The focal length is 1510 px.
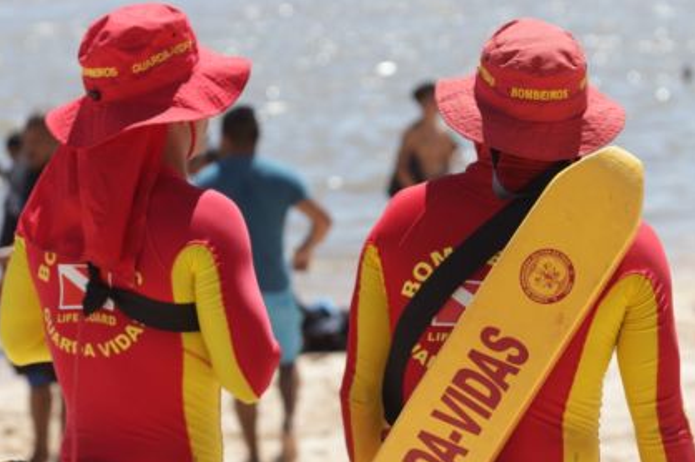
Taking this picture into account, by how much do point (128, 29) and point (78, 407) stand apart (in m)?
0.69

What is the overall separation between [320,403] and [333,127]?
18.8 m

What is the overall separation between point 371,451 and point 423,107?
21.3ft

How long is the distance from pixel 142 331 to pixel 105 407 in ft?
0.53

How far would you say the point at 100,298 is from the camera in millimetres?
2691

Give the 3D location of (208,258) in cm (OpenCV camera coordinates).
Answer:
(-24, 5, 266)

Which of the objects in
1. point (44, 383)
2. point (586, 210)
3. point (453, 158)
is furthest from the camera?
point (453, 158)

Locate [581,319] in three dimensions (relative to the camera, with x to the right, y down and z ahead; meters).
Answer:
(0.38, 0.15, 2.45)

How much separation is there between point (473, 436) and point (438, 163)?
6.44 metres

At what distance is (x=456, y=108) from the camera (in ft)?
8.74

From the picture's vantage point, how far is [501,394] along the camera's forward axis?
96.7 inches

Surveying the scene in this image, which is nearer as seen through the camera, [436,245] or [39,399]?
[436,245]

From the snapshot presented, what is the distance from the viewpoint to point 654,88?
3245 cm

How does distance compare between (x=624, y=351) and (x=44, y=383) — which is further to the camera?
(x=44, y=383)

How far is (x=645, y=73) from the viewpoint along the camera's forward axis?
3627 centimetres

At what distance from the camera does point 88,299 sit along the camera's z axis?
2697 mm

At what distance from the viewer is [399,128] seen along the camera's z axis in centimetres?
2613

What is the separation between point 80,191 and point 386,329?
0.59 metres

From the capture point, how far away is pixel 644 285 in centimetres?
247

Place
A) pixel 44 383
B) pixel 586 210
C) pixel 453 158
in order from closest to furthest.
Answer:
pixel 586 210 → pixel 44 383 → pixel 453 158

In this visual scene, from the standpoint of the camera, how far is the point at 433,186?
2587mm

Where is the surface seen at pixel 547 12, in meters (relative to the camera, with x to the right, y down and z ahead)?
(7.79, -8.52, 58.58)

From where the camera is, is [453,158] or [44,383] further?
[453,158]
